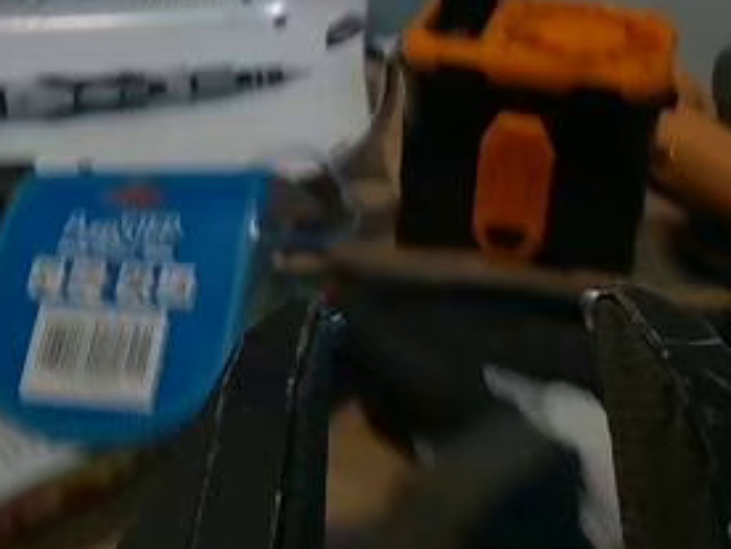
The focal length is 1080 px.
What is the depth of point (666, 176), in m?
0.401
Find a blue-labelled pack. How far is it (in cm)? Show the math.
Position in the image: (117, 290)
Endpoints: (93, 445), (127, 174)
Size in pixels = √((127 − 93)² + (445 − 174)²) = 273 px
Physical size ≈ 7.3 cm
Distance = focal length × physical size ÷ size in pixels = 1080 × 7.3 ÷ 273 = 28.9 cm
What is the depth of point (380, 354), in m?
0.288
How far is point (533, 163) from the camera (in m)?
0.328
